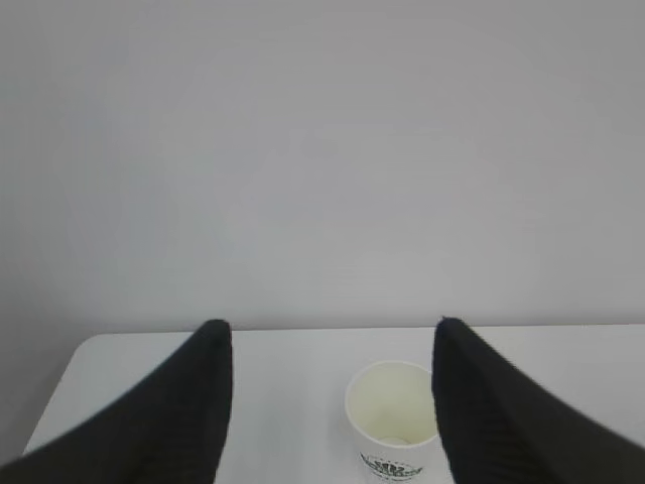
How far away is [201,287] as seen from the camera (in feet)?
2.094

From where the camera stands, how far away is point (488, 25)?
0.433 meters

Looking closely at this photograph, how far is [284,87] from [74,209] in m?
0.286

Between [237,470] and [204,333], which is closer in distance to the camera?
[204,333]

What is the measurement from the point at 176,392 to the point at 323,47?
41.1cm

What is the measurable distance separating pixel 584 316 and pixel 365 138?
0.391 meters

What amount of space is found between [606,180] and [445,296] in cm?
22.6

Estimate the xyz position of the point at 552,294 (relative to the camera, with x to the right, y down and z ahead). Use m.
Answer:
(0.290, 0.087, 0.631)

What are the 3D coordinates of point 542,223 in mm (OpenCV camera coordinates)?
(248, -3, 562)

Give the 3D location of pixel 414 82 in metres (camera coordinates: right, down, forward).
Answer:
(0.086, -0.134, 0.465)

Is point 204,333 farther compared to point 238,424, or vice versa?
point 238,424

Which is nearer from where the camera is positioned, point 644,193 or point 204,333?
point 204,333

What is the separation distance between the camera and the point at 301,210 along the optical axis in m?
0.560

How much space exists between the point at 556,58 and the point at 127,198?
0.456m

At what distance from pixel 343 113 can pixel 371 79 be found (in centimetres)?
4.3

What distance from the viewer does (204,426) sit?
9.2cm

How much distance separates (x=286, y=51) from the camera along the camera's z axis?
451 mm

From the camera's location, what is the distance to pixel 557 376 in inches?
22.53

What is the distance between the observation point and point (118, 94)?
480mm

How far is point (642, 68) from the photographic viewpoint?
0.452 metres

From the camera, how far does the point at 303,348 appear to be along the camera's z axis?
24.66 inches
